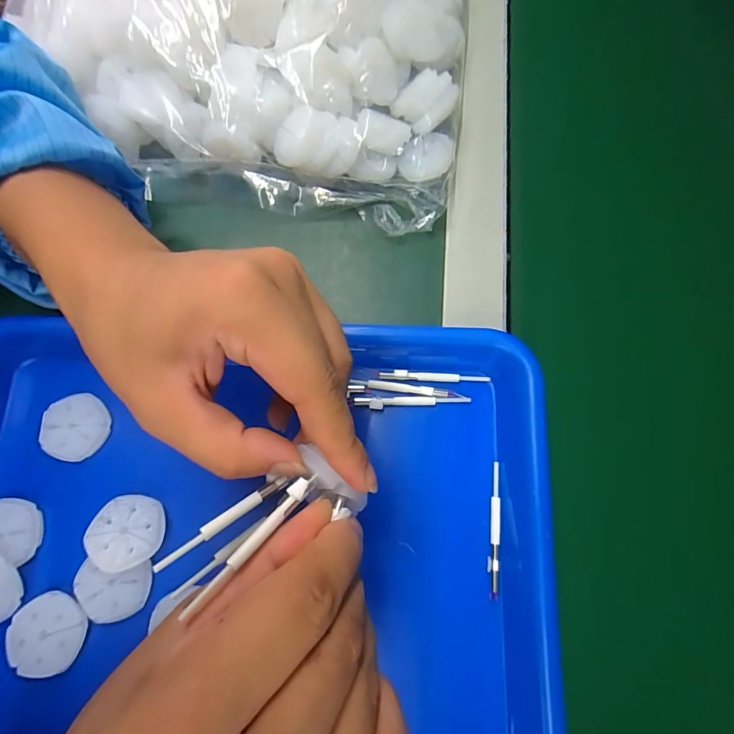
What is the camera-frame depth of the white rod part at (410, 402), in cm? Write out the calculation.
Opposite edges: (349, 402), (470, 402)
Actual size parallel to the image plane ≈ 7.1 cm
Size in pixels = 470 − 349 = 121 px
Focal length ≈ 420 px
Depth = focal length × actual size ÷ size in pixels = 420 × 7.1 ÷ 121 = 24.6 cm
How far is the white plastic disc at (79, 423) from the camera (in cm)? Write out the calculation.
Opposite edges: (39, 428), (111, 428)
Actual size parallel to the image plane ≈ 4.2 cm
Size in pixels = 111 − 39 = 72 px
Depth = focal length × actual size ÷ size in pixels = 420 × 4.2 ÷ 72 = 24.5 cm
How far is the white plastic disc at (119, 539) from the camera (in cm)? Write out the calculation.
Opposite edges: (84, 534), (165, 534)
Actual size parallel to the image plane ≈ 4.3 cm
Size in pixels = 165 − 84 = 81 px
Depth = focal length × actual size ÷ size in pixels = 420 × 4.3 ÷ 81 = 22.3 cm
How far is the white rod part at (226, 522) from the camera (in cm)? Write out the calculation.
Opposite edges: (152, 569), (286, 478)
Actual size parallel to the image plane ≈ 6.2 cm
Size in pixels = √((286 − 152)² + (569 − 478)²) = 162 px
Depth = focal length × actual size ÷ size in pixels = 420 × 6.2 ÷ 162 = 16.1 cm
